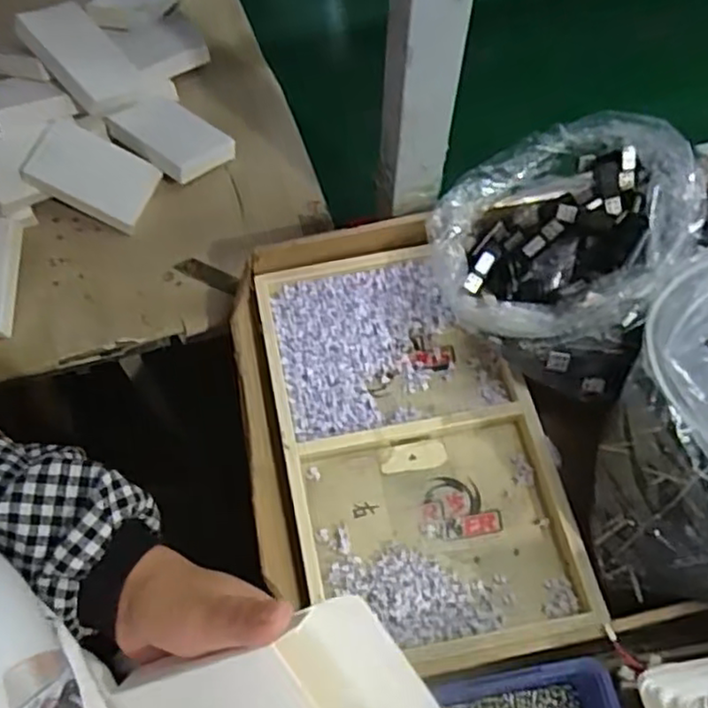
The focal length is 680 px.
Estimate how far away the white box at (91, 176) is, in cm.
65.9
